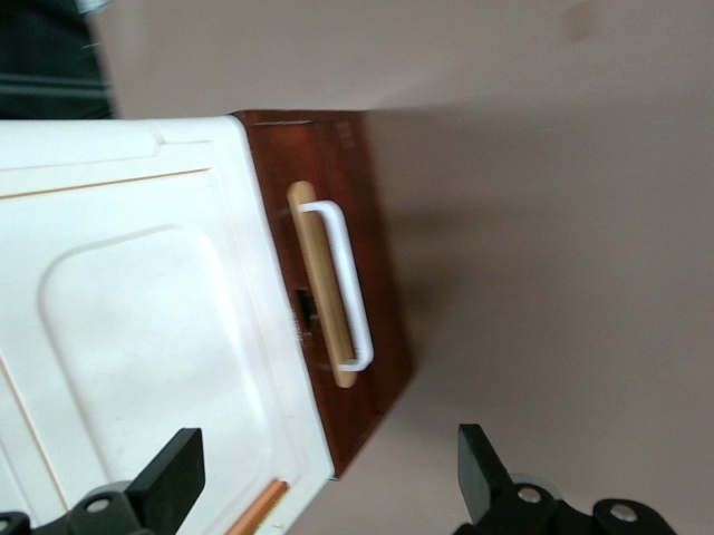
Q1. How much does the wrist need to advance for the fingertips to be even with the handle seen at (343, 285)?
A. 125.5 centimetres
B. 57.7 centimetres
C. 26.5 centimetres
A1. C

